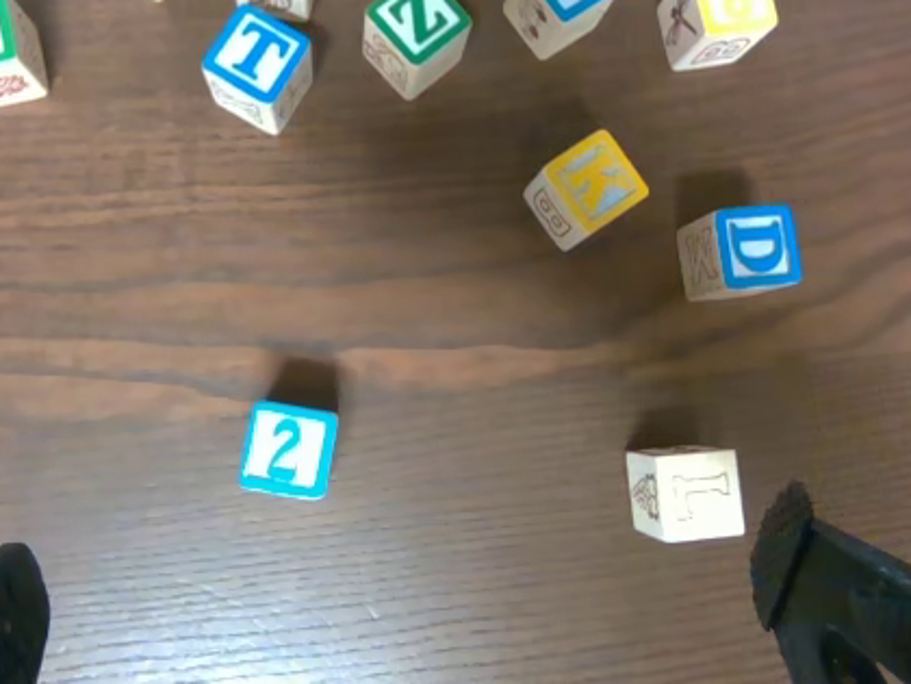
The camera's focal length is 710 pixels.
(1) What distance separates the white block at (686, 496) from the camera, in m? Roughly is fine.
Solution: 0.25
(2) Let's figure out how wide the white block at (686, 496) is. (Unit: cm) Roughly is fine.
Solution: 4
